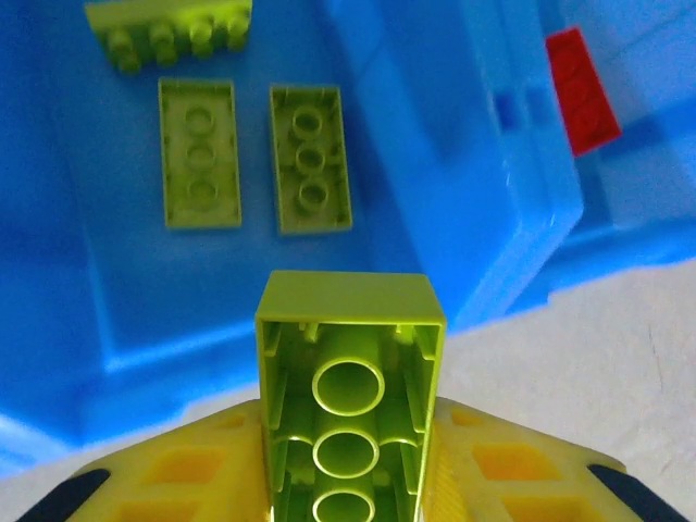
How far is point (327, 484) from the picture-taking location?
0.084 m

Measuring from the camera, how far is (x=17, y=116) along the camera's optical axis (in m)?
0.152

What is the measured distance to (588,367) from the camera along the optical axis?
0.806ft

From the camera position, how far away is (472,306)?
0.475ft

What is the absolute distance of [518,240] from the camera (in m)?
0.115

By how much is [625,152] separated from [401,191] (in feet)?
0.495

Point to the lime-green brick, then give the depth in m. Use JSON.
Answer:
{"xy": [348, 404], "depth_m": 0.078}

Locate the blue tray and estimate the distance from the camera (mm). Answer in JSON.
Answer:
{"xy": [457, 196], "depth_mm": 135}

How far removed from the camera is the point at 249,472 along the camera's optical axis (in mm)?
64

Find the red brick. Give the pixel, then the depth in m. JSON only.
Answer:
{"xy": [582, 91], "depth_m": 0.227}

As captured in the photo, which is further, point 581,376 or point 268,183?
point 581,376

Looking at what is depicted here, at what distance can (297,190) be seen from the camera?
19.5 cm

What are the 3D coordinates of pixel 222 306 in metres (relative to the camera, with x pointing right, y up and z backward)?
(-0.054, -0.020, -0.194)

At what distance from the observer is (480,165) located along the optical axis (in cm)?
12.1

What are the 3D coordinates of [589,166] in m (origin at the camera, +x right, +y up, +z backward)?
(0.144, 0.056, -0.246)

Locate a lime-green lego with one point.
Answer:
[350, 327]

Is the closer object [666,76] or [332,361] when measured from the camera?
[332,361]

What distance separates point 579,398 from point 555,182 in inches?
7.16

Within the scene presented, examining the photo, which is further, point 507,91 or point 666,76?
point 666,76

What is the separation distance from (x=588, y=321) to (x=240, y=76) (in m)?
0.233

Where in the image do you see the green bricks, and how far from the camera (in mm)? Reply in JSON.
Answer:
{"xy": [198, 152], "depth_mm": 188}

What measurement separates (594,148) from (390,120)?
0.130 m
